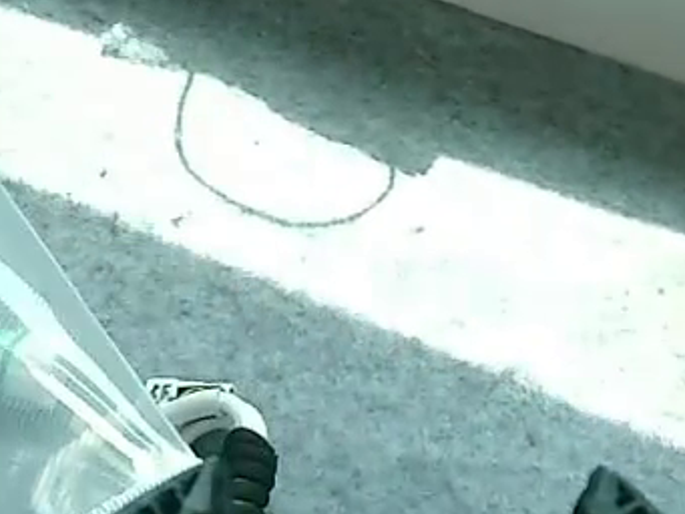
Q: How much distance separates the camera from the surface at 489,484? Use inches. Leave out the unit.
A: 11.8
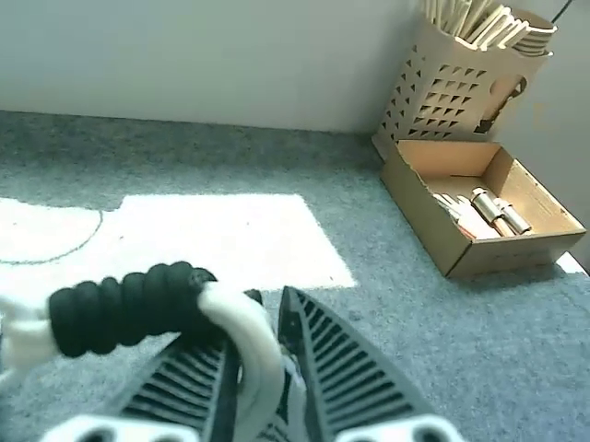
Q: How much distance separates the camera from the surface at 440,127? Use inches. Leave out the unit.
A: 19.0
